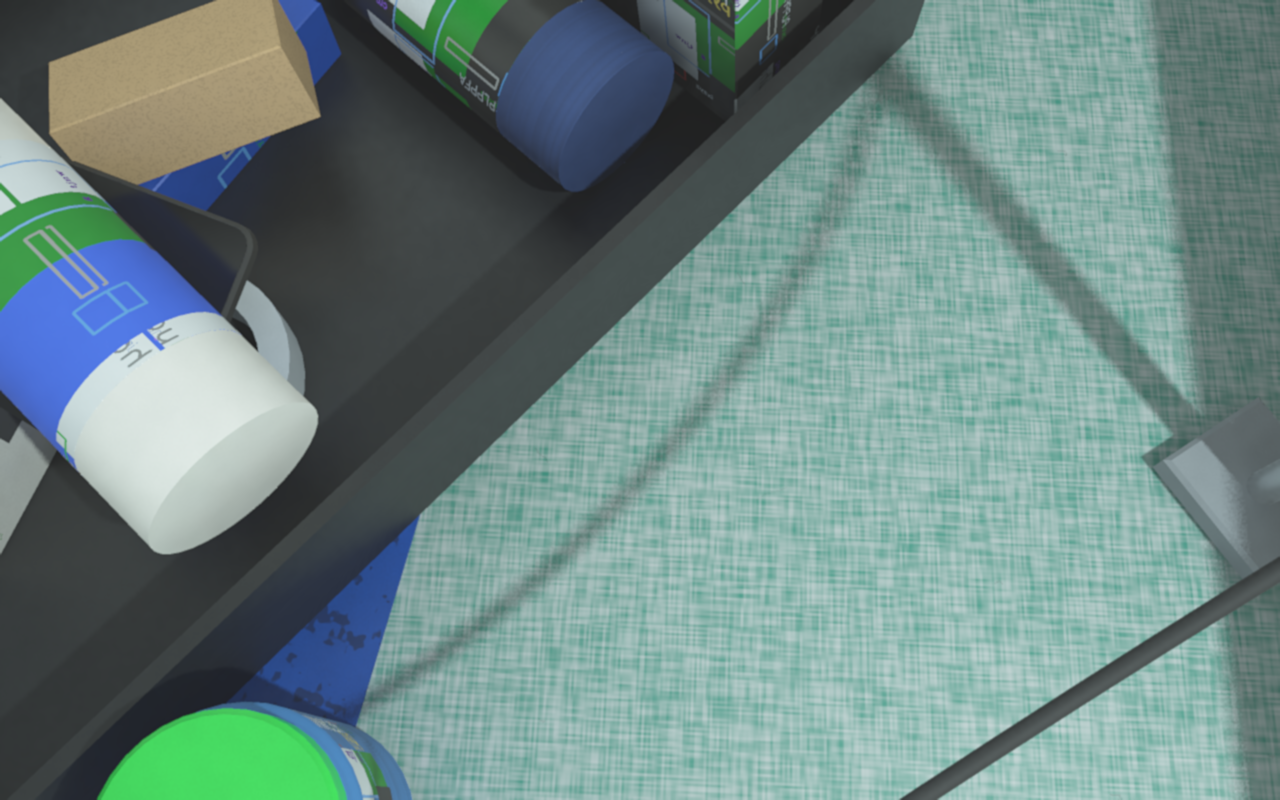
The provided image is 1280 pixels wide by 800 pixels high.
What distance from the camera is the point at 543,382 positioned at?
20.32 inches

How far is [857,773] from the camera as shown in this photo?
47.5 cm

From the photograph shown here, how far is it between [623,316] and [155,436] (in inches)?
8.72

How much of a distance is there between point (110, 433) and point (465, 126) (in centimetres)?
24.8

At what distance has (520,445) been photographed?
522 millimetres

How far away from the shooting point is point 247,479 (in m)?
0.43

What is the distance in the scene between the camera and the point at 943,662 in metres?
0.49

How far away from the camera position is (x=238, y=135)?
0.51 meters

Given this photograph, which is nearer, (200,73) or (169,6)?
(200,73)

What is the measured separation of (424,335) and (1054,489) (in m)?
0.29

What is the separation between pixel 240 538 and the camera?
0.50m

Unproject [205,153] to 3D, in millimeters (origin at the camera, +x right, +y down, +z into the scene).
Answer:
(-192, -109, 511)

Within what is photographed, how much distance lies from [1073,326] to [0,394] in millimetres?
495

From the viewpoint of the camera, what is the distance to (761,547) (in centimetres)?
50.6

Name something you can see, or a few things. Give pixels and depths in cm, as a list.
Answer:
- box (181, 90): 48.3 cm

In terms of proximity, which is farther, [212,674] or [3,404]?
[3,404]

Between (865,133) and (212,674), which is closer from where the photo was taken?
(212,674)

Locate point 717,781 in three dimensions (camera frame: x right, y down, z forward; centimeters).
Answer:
(3.2, 15.7, 47.4)
